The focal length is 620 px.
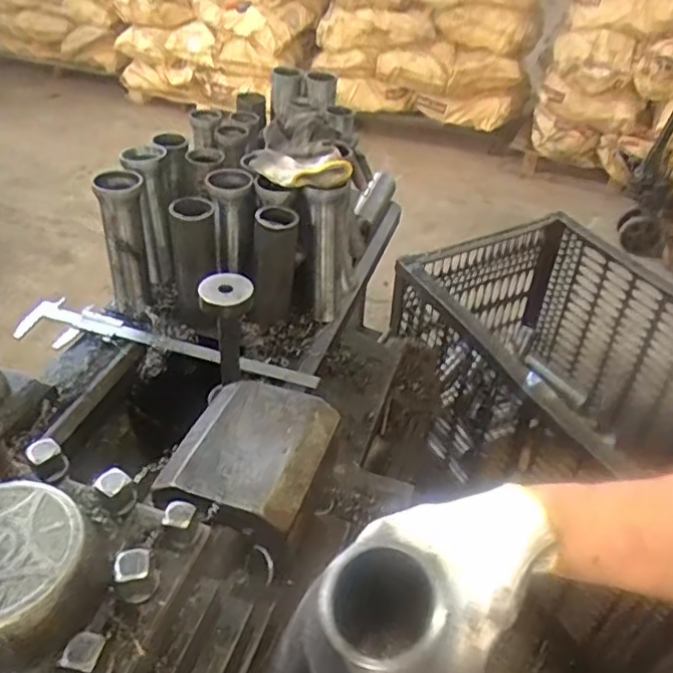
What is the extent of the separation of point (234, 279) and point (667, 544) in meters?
0.44

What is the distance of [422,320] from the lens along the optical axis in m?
1.35

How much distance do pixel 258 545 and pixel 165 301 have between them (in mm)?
432

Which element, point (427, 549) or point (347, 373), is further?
point (347, 373)

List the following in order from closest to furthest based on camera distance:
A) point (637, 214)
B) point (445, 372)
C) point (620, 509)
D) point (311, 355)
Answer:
1. point (620, 509)
2. point (311, 355)
3. point (445, 372)
4. point (637, 214)

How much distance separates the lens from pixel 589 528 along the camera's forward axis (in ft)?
1.19

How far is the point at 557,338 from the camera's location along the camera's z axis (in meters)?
1.69

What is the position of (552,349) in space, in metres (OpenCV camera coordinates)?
(0.598, 0.035, 1.716)

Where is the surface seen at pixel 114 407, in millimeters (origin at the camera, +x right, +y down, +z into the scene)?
(-280, 89, 781)

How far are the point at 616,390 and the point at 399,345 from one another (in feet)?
2.19

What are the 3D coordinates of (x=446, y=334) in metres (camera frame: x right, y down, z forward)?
(0.238, -0.003, 1.342)

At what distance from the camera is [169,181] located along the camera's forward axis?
843mm

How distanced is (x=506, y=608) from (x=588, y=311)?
1386 millimetres

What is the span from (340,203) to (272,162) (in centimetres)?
9.8

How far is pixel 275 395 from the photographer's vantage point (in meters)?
0.56

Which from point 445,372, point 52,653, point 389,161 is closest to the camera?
point 52,653

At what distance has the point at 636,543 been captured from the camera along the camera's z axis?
0.36 metres

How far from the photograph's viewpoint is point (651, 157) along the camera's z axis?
252.8 centimetres

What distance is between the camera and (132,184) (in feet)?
2.46

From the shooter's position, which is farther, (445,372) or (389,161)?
(389,161)

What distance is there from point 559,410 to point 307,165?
60.9 cm

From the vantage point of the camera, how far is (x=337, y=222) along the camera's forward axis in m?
0.79
